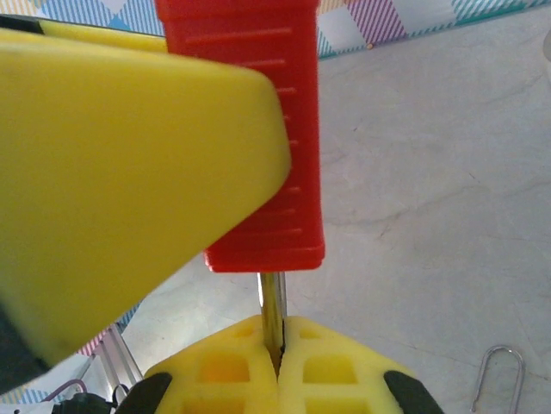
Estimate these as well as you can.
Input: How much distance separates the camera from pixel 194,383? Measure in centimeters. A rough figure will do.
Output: 6 cm.
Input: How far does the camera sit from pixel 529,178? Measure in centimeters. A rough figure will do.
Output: 33 cm.
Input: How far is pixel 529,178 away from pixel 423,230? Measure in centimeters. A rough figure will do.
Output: 11 cm.
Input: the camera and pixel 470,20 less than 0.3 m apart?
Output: No.
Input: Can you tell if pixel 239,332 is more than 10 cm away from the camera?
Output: No.
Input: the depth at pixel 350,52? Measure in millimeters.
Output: 697 mm.
